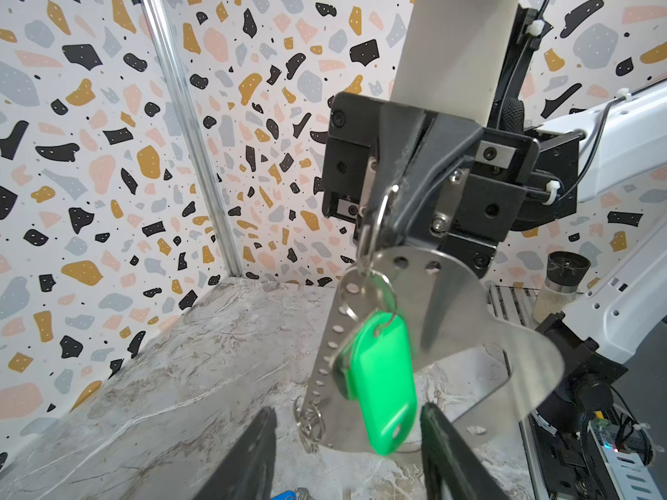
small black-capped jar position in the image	column 558, row 286
